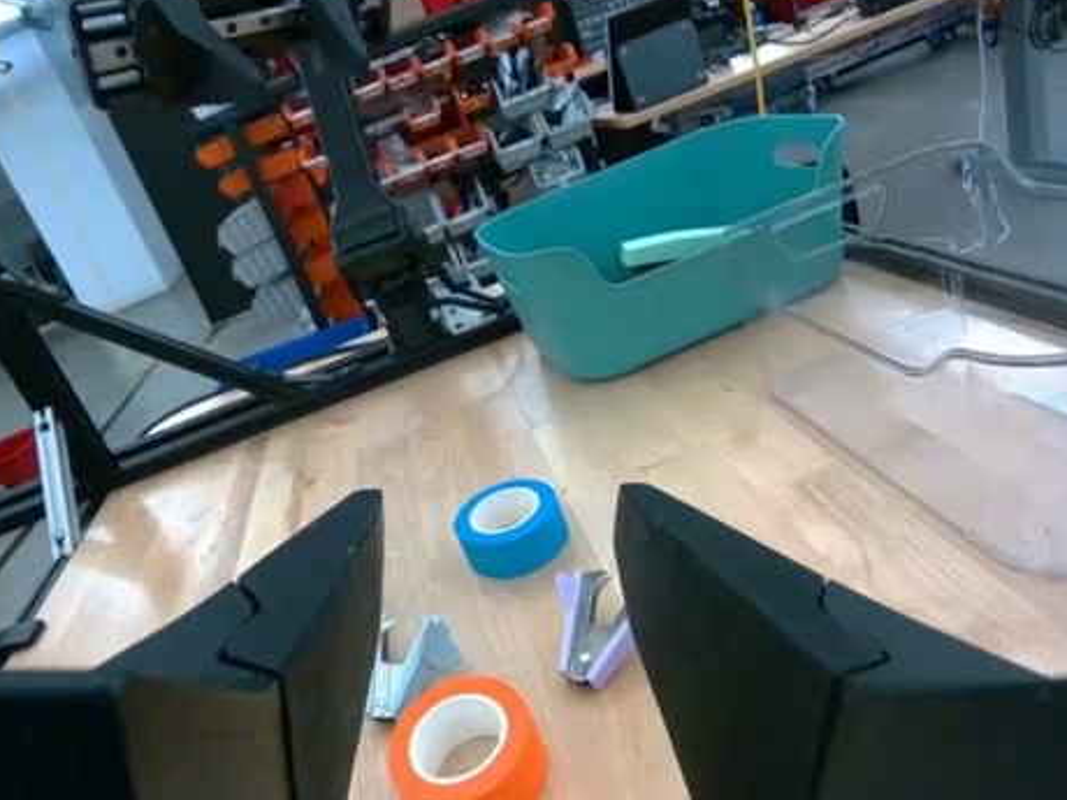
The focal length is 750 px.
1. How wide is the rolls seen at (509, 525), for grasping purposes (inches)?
2.4
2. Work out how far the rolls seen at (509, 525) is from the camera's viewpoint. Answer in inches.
17.9
